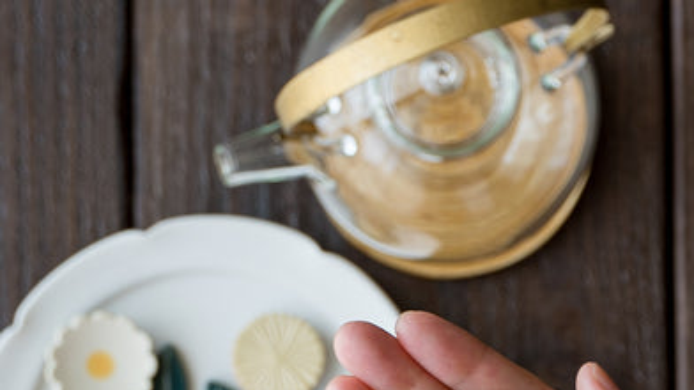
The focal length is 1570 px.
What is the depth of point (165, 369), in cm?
55.4
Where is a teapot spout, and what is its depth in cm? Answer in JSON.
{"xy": [261, 160], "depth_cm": 52.9}
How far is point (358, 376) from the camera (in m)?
0.504
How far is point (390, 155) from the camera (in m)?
0.521
